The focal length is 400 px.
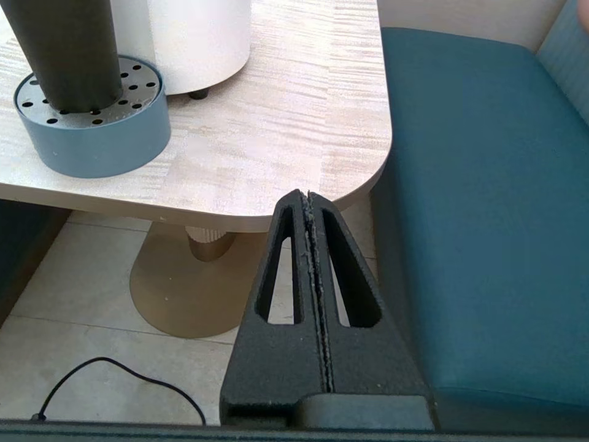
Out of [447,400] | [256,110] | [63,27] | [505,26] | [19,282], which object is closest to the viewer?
[63,27]

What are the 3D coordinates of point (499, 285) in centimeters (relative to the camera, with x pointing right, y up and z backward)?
(30.2, -9.5, -59.9)

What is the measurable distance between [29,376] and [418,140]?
0.966 meters

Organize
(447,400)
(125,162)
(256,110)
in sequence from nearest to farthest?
(125,162), (256,110), (447,400)

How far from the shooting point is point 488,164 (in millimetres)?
784

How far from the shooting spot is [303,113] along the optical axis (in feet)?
1.243

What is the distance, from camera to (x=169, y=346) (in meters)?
0.872

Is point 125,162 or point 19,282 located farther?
point 19,282

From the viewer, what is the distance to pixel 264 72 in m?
0.431

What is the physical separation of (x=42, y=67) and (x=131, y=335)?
747 mm

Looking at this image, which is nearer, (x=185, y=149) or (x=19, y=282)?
(x=185, y=149)

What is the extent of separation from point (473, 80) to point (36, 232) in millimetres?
1149

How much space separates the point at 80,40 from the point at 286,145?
17.3 centimetres

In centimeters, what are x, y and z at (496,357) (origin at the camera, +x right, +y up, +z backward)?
(26.2, -17.8, -52.8)

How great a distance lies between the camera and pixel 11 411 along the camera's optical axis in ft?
2.497

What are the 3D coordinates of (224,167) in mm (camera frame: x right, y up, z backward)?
(-58, 44, -323)

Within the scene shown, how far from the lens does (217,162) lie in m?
0.327

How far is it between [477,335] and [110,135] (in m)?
0.512

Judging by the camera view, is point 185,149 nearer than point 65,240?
Yes

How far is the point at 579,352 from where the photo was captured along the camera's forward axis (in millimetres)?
545

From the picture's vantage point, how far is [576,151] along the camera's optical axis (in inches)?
32.91

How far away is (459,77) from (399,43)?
0.699 ft

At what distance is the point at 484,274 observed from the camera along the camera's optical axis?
609mm
